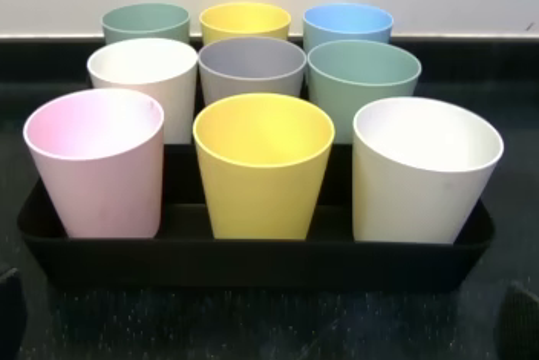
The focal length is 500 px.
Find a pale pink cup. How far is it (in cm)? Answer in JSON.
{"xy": [94, 132], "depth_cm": 30.1}
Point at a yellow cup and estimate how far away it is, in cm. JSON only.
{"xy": [264, 134], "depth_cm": 31.0}
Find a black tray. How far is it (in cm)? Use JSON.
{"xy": [181, 258], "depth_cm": 27.5}
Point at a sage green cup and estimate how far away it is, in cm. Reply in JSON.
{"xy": [348, 58], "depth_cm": 39.0}
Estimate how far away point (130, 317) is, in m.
0.274
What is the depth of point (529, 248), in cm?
31.7
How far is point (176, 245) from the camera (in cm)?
26.8
